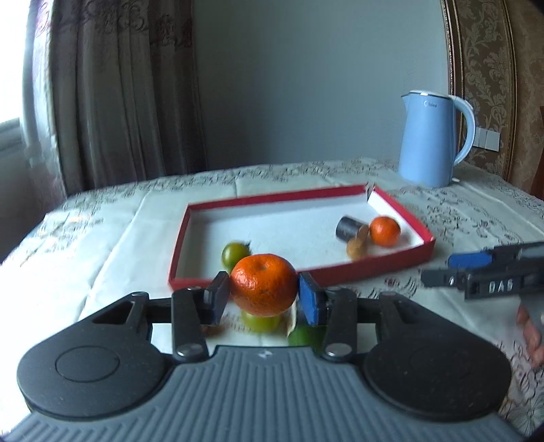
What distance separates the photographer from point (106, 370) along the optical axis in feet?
0.15

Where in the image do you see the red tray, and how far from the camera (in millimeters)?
(357, 267), 251 millimeters

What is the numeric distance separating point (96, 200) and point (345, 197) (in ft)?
1.84

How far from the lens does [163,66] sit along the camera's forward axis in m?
0.97

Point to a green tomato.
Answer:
[259, 322]

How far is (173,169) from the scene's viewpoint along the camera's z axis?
3.911 ft

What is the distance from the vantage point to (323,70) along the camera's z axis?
1.03m

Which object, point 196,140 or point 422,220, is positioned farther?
point 196,140

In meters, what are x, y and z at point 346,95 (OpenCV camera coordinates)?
(0.383, -0.571, 1.057)

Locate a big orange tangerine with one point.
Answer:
(263, 285)

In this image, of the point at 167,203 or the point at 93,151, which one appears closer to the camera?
the point at 167,203

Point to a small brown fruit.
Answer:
(213, 329)

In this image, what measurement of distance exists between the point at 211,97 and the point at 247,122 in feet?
0.78

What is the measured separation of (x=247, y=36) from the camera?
3.396 ft

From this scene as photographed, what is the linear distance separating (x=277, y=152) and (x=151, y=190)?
837 mm

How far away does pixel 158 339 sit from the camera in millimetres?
201

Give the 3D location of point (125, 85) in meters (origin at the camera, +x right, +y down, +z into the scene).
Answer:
(-0.503, -0.470, 0.725)

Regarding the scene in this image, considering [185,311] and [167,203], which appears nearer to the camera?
[185,311]

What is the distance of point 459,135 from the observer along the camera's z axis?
0.83m

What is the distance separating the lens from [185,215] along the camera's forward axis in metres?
0.36

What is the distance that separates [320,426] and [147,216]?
0.46 meters
